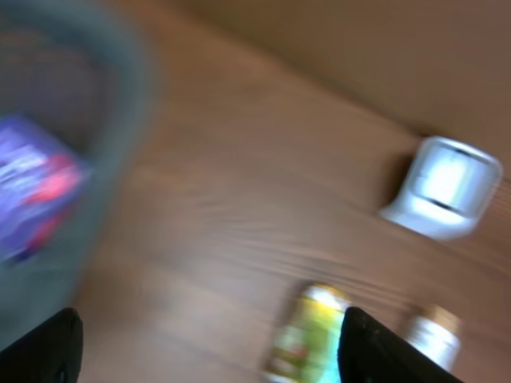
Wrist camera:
Horizontally, the yellow-green packet @ [303, 358] falls on this side of the gripper in the photo: right
Toward the purple packet @ [2, 198], the yellow-green packet @ [303, 358] must move in the image in this vertical direction: up.
In this picture, the purple packet @ [2, 198] is positioned, with respect to the yellow-green packet @ [303, 358], to the left.
